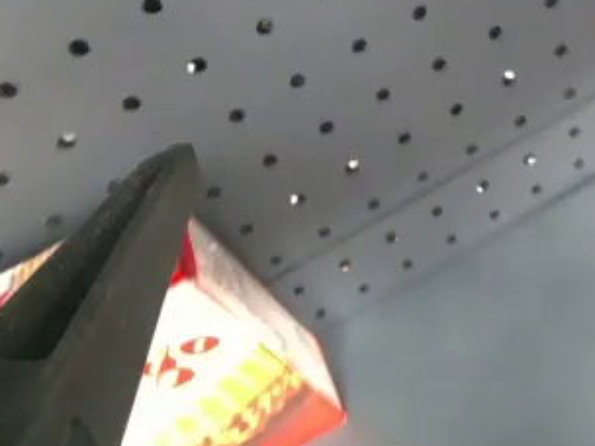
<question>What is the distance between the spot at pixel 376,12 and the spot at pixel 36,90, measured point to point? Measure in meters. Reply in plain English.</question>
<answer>Going straight from the spot at pixel 376,12 to the spot at pixel 36,90 covers 0.110 m.</answer>
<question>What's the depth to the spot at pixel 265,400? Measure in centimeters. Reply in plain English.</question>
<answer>The distance between the lens and the spot at pixel 265,400 is 26.2 cm.</answer>
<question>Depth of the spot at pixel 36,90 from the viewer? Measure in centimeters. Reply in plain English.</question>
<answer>The spot at pixel 36,90 is at a depth of 20.4 cm.</answer>
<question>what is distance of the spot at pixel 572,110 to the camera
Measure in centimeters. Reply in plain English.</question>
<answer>The range from the camera to the spot at pixel 572,110 is 27.4 cm.</answer>
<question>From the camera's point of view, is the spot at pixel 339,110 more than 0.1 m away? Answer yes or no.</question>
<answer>Yes</answer>
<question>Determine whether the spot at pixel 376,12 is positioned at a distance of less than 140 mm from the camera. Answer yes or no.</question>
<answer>No</answer>
